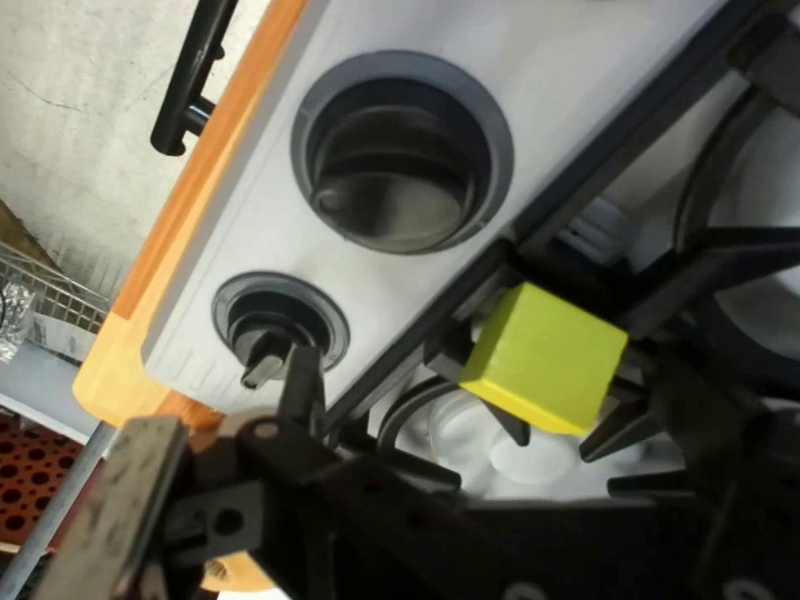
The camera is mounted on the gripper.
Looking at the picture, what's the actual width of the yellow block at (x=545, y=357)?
I'd put it at 3.5cm.
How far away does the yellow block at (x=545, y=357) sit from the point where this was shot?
Roughly 15.1cm.
